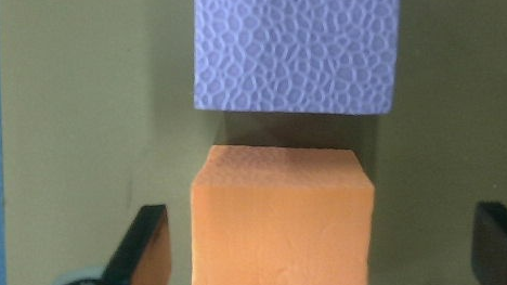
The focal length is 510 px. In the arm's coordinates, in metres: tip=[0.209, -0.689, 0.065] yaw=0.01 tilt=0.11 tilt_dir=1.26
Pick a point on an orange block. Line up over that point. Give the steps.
Orange block: pixel (281, 217)
Going straight down, the gripper lands at: (320, 212)
Offset right in the picture: about -0.013 m
Offset up in the picture: about -0.001 m
Picture right, in the arm's axes = (cos(yaw), sin(yaw)) = (cos(0.01), sin(0.01)) = (1.000, 0.010)
Picture up, in the arm's axes = (-sin(yaw), cos(yaw)) = (-0.010, 1.000)
Move = offset right * picture right + offset up * picture up = -0.013 * (1.000, 0.010) + (-0.001) * (-0.010, 1.000) = (-0.013, -0.001) m
Target = tip + move = (0.209, -0.689) + (-0.013, -0.001) = (0.196, -0.690) m
Distance to move = sqrt((-0.013)^2 + (-0.001)^2) = 0.013 m
Lined up already (within 0.02 m)? 0.013 < 0.02, so yes
